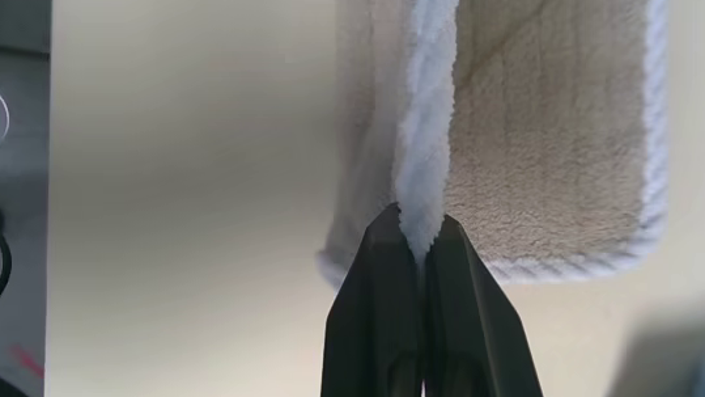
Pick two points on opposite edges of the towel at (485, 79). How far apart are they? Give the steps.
Real size ≈ 12.1 cm
Edge pixels: (337, 77), (663, 82)
Size in pixels = √((663 - 337)² + (82 - 77)²) = 326 px
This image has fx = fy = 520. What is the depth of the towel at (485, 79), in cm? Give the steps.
Distance = focal length × real size / size in pixels = 520 × 12.1 / 326 = 19.3 cm
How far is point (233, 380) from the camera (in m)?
0.204
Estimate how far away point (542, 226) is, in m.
0.193
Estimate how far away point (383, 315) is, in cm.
8.7
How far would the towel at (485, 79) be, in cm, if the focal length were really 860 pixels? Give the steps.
Distance = focal length × real size / size in pixels = 860 × 12.1 / 326 = 31.9 cm
